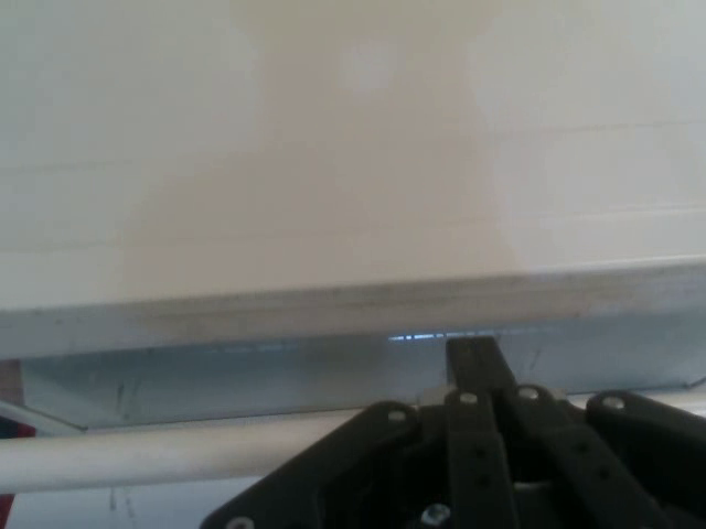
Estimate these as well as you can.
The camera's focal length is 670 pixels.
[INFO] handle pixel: (167, 452)
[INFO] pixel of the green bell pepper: No green bell pepper in view
